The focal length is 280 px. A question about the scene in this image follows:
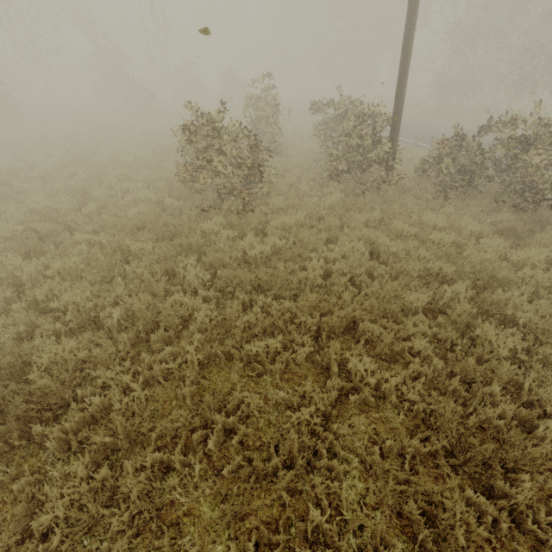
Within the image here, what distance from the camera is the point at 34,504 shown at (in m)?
2.84

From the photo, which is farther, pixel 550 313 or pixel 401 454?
pixel 550 313

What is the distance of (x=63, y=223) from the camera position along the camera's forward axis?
7410mm

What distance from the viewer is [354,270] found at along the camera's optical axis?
5859 mm

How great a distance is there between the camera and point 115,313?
480 cm

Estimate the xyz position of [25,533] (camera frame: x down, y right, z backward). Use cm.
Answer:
(261, -254, -279)

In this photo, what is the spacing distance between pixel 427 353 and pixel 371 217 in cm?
459

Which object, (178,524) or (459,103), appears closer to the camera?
(178,524)

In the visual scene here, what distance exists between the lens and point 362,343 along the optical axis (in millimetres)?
4391

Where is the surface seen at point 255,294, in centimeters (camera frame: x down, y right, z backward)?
(38, -42, -571)

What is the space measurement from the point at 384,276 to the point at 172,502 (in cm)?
530

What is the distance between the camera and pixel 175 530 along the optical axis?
2822 mm

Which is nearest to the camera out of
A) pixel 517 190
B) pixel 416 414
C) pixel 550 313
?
pixel 416 414

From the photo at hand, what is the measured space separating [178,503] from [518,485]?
3.66 metres

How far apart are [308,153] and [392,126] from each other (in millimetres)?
5552

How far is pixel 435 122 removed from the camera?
69.5ft

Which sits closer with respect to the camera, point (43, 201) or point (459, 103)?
point (43, 201)

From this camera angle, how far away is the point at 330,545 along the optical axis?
273cm

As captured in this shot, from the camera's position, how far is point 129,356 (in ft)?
13.8

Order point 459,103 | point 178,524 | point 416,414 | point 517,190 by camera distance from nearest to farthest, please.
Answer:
point 178,524 → point 416,414 → point 517,190 → point 459,103

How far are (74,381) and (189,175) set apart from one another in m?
5.89
